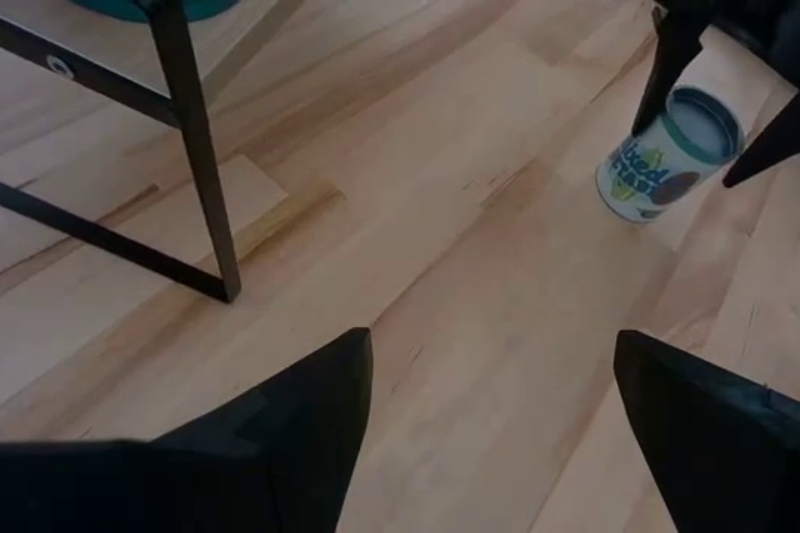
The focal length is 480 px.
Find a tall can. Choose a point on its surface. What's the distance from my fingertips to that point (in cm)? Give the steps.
Where the fingertips would meet: at (502, 354), depth ≈ 11.0 cm
Tall can: at (667, 160), depth ≈ 32.6 cm
Forward = object depth - fingertip depth = 32.6 - 11.0 = 21.6 cm
Right of the fingertips ≈ 13.3 cm
Down from the fingertips ≈ -9.5 cm
Total distance = √(forward² + right² + down²) = √(21.6² + 13.3² + (-9.5)²) = 27.1 cm
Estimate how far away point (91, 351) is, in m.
0.231
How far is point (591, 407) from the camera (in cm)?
30.2
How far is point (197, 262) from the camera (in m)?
0.265
